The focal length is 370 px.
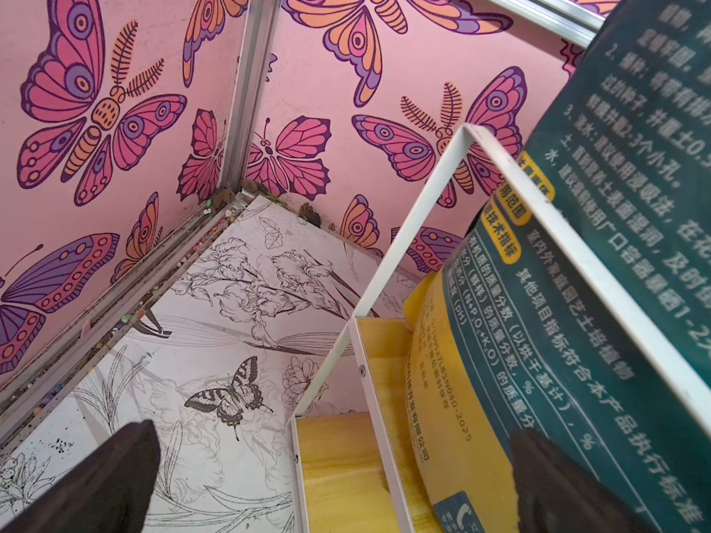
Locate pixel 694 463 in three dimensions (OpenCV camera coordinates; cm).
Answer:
(9.0, 4.8, 10.9)

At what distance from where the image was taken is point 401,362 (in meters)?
0.258

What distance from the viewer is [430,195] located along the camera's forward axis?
8.04 inches

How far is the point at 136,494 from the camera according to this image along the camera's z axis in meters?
0.087

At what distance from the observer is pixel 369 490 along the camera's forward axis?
1.222 feet

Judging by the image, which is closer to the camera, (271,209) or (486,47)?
(486,47)

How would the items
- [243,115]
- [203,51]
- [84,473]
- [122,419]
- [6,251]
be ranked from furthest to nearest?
[243,115], [203,51], [122,419], [6,251], [84,473]

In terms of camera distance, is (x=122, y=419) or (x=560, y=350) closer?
(x=560, y=350)

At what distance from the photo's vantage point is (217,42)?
0.439 meters

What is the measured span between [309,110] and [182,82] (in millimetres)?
179

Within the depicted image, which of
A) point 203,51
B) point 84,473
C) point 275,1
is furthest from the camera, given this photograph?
point 275,1

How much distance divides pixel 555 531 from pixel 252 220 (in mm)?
562

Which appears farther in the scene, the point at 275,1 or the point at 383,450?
the point at 275,1

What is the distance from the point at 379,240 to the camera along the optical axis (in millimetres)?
636

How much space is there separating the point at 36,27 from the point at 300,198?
1.366 ft

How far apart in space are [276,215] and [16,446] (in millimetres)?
412

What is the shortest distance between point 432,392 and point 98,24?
0.352 metres

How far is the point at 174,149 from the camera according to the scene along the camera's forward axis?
46.4 cm

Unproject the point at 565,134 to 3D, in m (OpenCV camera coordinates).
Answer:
(0.083, -0.050, 0.149)

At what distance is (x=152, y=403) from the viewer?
376 millimetres

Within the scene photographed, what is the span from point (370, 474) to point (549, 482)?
0.329m

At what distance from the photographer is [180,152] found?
48.4cm

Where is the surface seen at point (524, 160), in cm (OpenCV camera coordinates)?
(7.3, -4.4, 16.3)
